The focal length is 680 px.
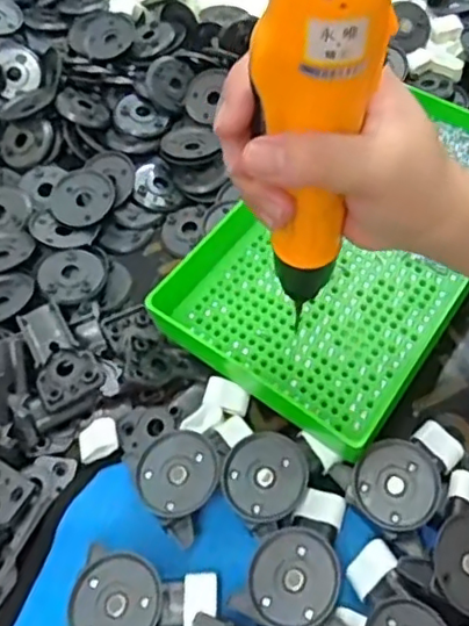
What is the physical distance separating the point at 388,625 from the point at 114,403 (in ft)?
0.611

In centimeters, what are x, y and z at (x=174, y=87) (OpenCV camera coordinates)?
(-4.6, -17.2, 50.4)

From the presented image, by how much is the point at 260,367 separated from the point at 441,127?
0.698 ft

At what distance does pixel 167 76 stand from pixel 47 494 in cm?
29.5

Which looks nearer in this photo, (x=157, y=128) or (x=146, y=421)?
(x=146, y=421)

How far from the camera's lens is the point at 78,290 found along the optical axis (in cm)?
43.3

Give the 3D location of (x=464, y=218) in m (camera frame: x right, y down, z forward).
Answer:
(0.098, -0.040, 0.277)

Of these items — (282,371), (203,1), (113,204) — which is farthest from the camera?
(203,1)

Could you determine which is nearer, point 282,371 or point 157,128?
point 282,371

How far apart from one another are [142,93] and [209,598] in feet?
1.137

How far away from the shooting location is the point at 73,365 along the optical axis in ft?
1.339

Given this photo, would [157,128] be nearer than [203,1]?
Yes

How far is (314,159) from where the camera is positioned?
23.2 centimetres

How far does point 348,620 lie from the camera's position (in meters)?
0.332

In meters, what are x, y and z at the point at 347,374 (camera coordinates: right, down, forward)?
(0.065, 0.033, 0.390)

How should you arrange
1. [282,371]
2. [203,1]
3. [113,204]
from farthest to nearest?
1. [203,1]
2. [113,204]
3. [282,371]

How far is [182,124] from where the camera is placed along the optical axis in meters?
0.503

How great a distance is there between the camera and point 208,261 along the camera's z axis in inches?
16.20

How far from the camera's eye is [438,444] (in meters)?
0.365

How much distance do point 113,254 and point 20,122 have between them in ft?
0.401

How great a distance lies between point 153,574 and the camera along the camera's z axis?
350 millimetres

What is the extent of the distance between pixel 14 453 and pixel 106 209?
16.7 cm

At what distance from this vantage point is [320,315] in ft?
1.345
